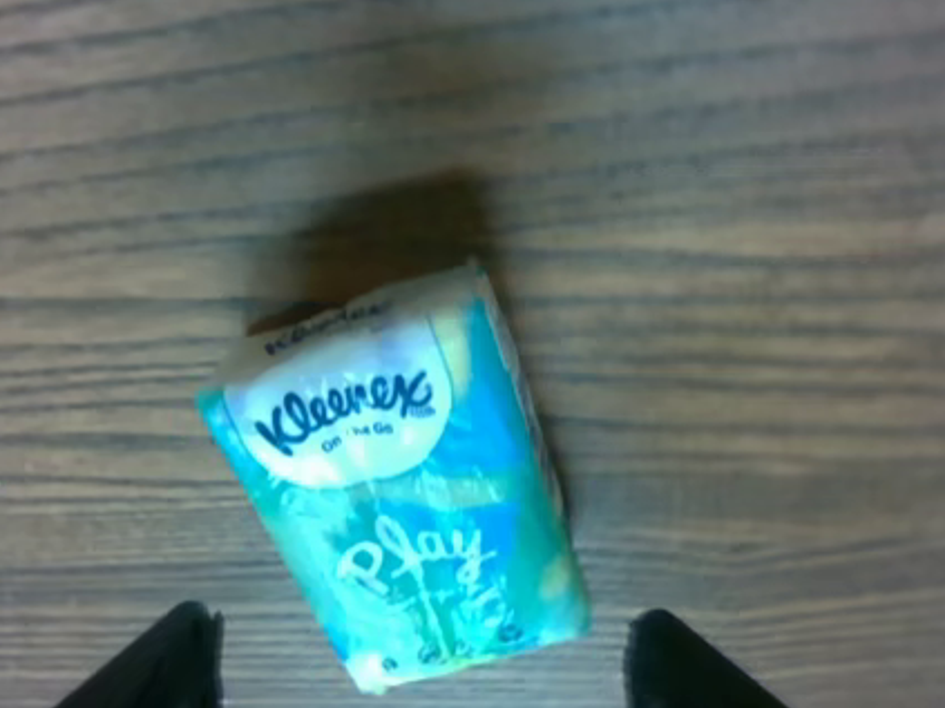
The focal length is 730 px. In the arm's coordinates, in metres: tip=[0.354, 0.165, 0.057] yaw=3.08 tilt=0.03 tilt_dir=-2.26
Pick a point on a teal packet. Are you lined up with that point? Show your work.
Teal packet: pixel (367, 412)
Where the gripper would land: (444, 506)
Error right in the image ≈ -0.012 m
Error up in the image ≈ 0.017 m
Image right, in the arm's axes = (cos(yaw), sin(yaw)) = (cos(3.08), sin(3.08)) = (-0.998, 0.062)
Image up, in the arm's axes = (-sin(yaw), cos(yaw)) = (-0.062, -0.998)
Move = error right × image right + error up × image up = -0.012 × (-0.998, 0.062) + 0.017 × (-0.062, -0.998) = (0.011, -0.018) m
Goal = tip + move = (0.354, 0.165) + (0.011, -0.018) = (0.365, 0.147) m
Length of the move = √(0.011² + (-0.018)²) = 0.021 m
Lined up (within 0.02 m)? 0.021 ≥ 0.02, so no
